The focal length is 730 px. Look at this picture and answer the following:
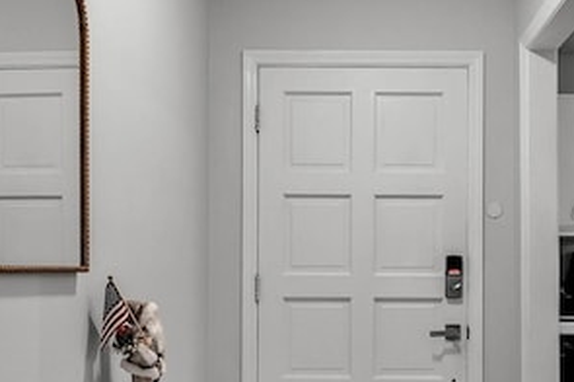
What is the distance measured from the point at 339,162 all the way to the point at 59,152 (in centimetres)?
177

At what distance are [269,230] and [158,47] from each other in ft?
3.37

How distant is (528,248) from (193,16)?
1.67 m

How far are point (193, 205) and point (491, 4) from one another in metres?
1.59

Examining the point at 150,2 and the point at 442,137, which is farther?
the point at 442,137

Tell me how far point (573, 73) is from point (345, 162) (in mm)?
1584

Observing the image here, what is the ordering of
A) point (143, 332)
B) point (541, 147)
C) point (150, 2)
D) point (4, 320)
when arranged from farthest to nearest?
1. point (541, 147)
2. point (150, 2)
3. point (143, 332)
4. point (4, 320)

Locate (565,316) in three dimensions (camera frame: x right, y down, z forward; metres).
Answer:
(1.42, 0.63, 3.56)

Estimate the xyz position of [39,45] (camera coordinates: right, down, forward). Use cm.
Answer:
(-51, -30, 164)

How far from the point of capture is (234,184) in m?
3.34

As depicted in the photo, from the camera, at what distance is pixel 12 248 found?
1495 mm

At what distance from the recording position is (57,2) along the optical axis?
1.74 m

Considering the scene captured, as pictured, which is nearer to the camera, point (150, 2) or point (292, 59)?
point (150, 2)

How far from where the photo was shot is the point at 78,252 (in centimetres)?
179

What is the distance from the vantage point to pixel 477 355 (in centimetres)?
313

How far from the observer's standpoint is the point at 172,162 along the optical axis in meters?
2.74

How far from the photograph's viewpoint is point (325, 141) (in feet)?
11.0

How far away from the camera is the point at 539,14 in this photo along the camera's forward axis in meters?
2.81

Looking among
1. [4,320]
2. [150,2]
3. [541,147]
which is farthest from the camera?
[541,147]

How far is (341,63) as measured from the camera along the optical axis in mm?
3356

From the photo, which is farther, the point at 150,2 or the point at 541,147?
the point at 541,147

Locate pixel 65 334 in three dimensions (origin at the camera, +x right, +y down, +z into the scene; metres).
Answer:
(-0.51, 0.33, 1.73)

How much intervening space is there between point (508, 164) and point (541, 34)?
59 centimetres
